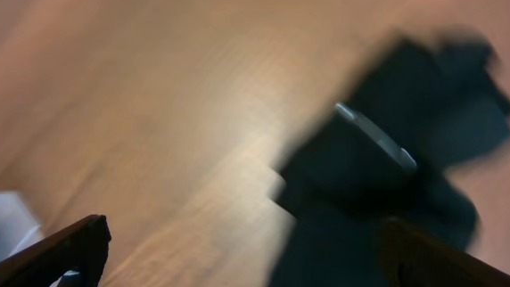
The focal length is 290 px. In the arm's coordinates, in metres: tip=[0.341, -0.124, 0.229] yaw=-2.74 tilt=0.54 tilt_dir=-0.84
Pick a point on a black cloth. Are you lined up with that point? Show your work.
Black cloth: pixel (428, 95)
Going straight down, the gripper lands at: (283, 172)
Error right in the image ~ 0.152 m
Error up in the image ~ 0.082 m
Image right, in the arm's axes = (cos(yaw), sin(yaw)) = (cos(-2.74), sin(-2.74)) = (-0.920, -0.391)
Image up, in the arm's axes = (-sin(yaw), cos(yaw)) = (0.391, -0.920)
Move = error right * image right + error up * image up = 0.152 * (-0.920, -0.391) + 0.082 * (0.391, -0.920) = (-0.108, -0.135) m
Target = tip + move = (0.341, -0.124) + (-0.108, -0.135) = (0.233, -0.259) m
Length of the move = sqrt((-0.108)**2 + (-0.135)**2) = 0.173 m
Lined up (within 0.02 m)? 0.173 >= 0.02, so no
